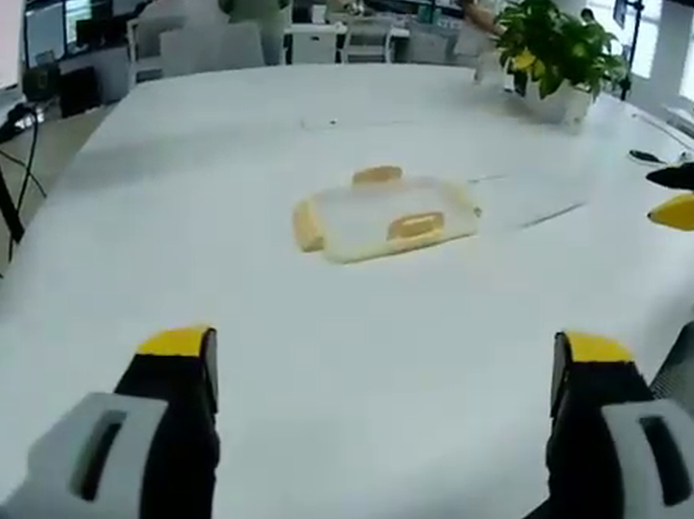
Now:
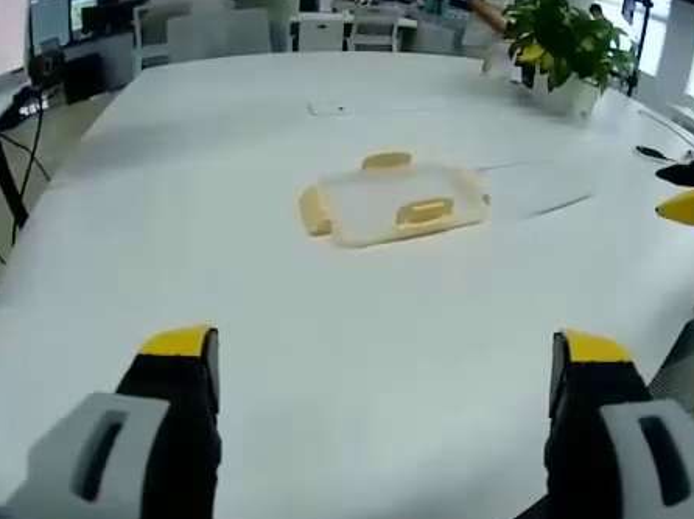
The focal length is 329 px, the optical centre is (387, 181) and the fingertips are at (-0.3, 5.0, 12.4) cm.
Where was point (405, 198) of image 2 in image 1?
[396, 212]
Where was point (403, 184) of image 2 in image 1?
[394, 198]
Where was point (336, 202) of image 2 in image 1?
[328, 218]
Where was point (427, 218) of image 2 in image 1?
[418, 232]
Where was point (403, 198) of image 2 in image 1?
[395, 212]
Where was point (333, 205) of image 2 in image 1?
[324, 221]
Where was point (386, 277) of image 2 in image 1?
[378, 291]
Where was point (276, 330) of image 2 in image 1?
[271, 343]
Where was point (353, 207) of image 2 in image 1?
[344, 222]
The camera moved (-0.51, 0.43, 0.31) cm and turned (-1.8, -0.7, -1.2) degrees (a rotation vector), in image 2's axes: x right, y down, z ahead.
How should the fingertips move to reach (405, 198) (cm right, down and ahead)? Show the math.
Same point in image 1: (396, 212)
Lens distortion: small
Corrected for the turn = (396, 212) rotated by (1.8, 0.7, 1.2) degrees = (399, 202)
Disparity in x = 399 − 405 = -6 px, too small to triangulate
Depth ≈ 35.1 cm
Right of the camera = (x − centre x) × depth ÷ focal length = (405 − 387) × 35.1 ÷ 329 = 1.9 cm
Down from the camera = (y − centre y) × depth ÷ focal length = (198 − 181) × 35.1 ÷ 329 = 1.8 cm
Offset = (right, down, depth) − fingertips = (1.9, 1.8, 35.1) − (-0.3, 5.0, 12.4) = (2.2, -3.2, 22.7) cm
If I closed now, would that point be between the fingertips? no
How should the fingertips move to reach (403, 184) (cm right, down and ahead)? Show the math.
Same point in image 1: (394, 198)
Lens distortion: small
Corrected for the turn = (394, 198) rotated by (1.8, 0.7, 1.2) degrees = (398, 188)
Disparity in x = 398 − 403 = -5 px, too small to triangulate
Depth ≈ 37.4 cm
Right of the camera = (x − centre x) × depth ÷ focal length = (403 − 387) × 37.4 ÷ 329 = 1.8 cm
Down from the camera = (y − centre y) × depth ÷ focal length = (184 − 181) × 37.4 ÷ 329 = 0.3 cm
Offset = (right, down, depth) − fingertips = (1.8, 0.3, 37.4) − (-0.3, 5.0, 12.4) = (2.1, -4.7, 25.0) cm
If I closed now, would that point be between the fingertips? no
